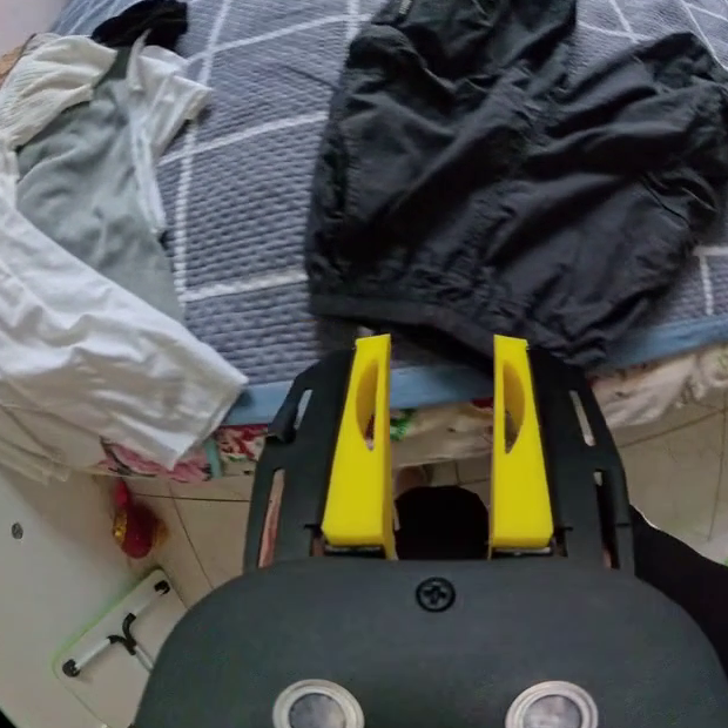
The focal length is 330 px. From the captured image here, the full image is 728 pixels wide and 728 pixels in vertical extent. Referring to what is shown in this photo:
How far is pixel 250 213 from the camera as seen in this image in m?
0.285

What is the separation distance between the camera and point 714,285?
0.708ft

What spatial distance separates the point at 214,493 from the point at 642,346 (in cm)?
111.5

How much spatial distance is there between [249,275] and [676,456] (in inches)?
46.85

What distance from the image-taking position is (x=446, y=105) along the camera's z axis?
24.3 cm

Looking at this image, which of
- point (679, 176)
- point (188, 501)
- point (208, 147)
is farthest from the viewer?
point (188, 501)

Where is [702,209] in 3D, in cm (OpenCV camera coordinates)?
(33.9, -15.8, 19.2)

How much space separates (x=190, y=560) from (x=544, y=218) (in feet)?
4.594

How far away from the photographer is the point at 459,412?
0.282 m

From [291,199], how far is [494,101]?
211mm

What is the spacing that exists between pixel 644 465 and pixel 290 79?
118.7 centimetres

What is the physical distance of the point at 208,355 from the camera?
280 millimetres

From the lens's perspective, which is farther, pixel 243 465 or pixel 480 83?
pixel 243 465

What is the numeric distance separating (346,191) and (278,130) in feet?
0.404

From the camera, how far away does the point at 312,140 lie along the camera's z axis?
27.2 centimetres

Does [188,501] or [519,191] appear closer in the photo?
[519,191]

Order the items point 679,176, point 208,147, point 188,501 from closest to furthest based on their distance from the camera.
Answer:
1. point 679,176
2. point 208,147
3. point 188,501

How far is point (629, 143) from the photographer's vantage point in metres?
0.194

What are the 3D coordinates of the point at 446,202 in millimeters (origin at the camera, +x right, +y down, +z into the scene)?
(63, -130, 240)

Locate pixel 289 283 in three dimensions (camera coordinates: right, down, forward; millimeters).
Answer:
(-67, -69, 285)

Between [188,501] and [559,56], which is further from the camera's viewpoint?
[188,501]

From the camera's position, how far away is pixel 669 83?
18.0 cm

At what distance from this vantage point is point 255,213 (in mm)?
285
